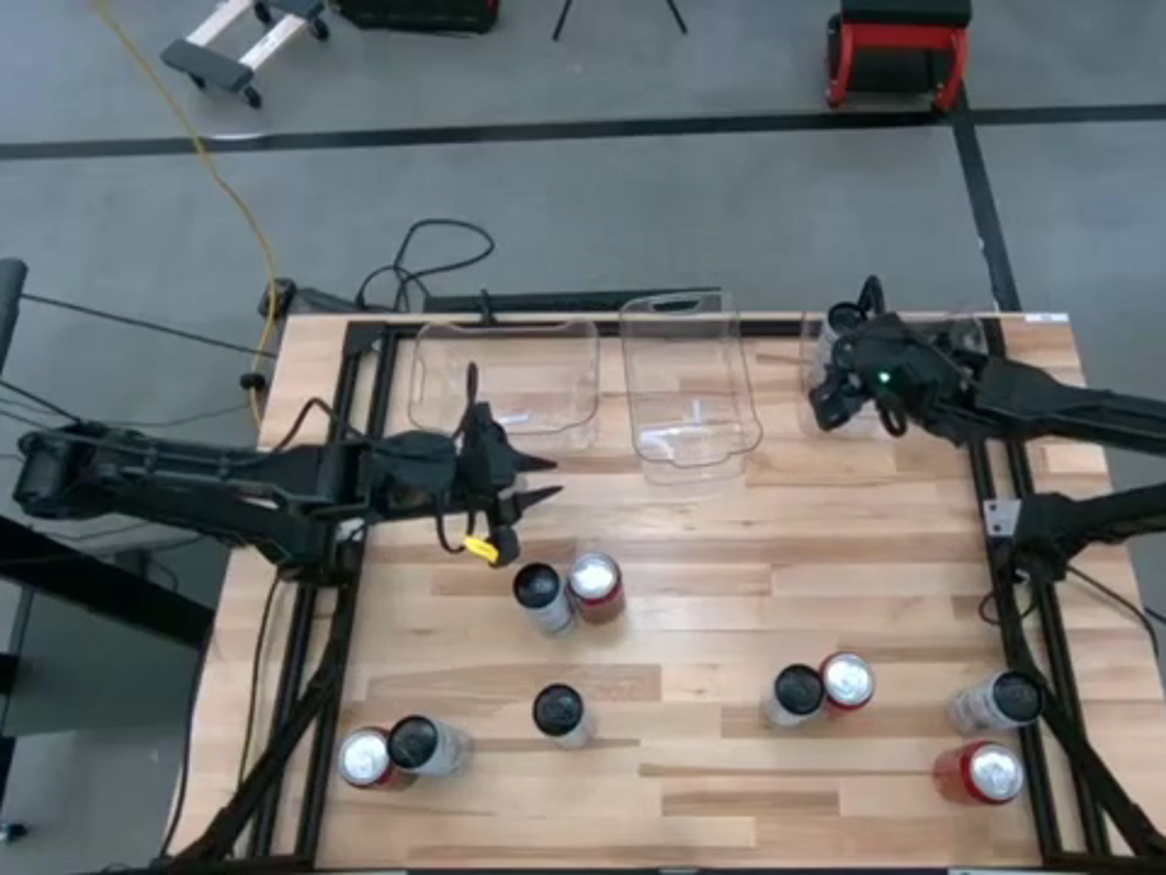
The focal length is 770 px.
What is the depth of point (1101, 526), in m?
0.839
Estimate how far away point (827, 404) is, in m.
0.877
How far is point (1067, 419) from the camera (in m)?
0.712
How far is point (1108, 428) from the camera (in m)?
0.697
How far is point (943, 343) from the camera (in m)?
0.895
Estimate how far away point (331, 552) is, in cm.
92.5
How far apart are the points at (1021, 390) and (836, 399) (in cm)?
20.4
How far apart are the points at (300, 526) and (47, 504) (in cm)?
24.1
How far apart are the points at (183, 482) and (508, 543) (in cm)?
31.0
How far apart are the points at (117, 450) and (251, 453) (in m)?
0.108
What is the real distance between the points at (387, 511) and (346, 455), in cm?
7.0
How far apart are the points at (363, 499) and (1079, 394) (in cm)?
69.2
